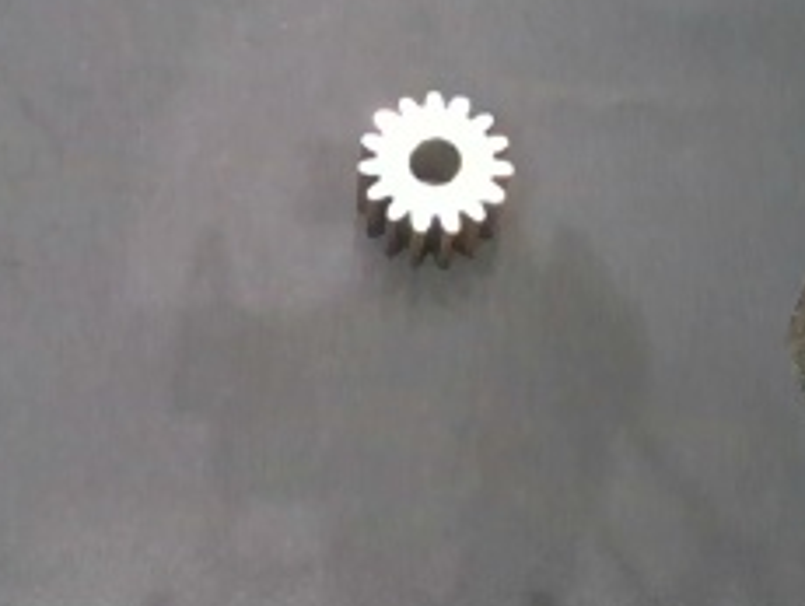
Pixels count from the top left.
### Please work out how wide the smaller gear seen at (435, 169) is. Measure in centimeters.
The smaller gear seen at (435, 169) has a width of 3.9 cm.

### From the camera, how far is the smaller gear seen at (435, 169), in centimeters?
The smaller gear seen at (435, 169) is at a depth of 32.3 cm.

